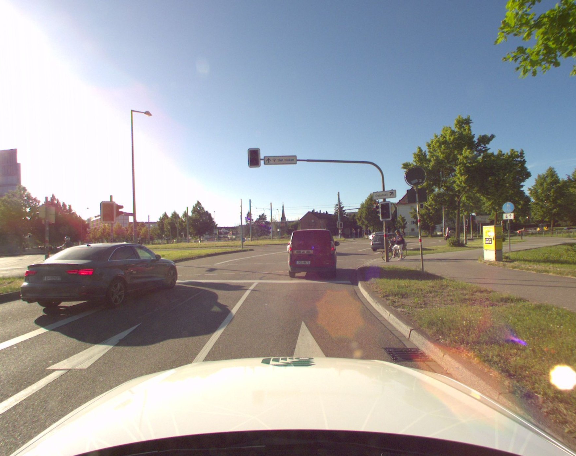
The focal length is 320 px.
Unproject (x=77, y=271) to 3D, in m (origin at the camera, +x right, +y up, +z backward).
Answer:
(-3.99, -0.83, -5.95)

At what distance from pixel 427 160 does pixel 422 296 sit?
2162 cm

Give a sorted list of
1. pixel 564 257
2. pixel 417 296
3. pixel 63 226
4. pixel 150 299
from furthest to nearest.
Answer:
pixel 63 226
pixel 564 257
pixel 150 299
pixel 417 296

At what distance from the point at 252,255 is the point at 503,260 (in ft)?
52.2

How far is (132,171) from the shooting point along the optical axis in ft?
65.8

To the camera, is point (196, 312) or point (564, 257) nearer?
point (196, 312)

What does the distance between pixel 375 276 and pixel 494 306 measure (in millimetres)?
4053

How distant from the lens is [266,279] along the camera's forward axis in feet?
35.8

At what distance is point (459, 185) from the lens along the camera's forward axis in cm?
2309

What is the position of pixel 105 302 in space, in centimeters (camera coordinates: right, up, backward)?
(-381, -153, -654)

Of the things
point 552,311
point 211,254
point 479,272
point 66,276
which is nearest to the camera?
point 552,311

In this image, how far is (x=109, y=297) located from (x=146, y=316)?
1.22 metres

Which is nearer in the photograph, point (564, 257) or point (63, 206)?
point (564, 257)

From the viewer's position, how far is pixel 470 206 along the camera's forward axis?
2776cm

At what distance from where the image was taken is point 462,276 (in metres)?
9.75

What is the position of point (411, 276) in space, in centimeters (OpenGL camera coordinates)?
(375, -147, -981)

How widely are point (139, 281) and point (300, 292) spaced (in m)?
4.09

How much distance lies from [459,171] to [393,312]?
2059cm

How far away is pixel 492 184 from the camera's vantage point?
2185cm

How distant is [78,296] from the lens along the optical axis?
19.0ft

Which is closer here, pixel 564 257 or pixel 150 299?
pixel 150 299

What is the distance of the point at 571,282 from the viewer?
786cm

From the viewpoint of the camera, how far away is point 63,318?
19.8 ft
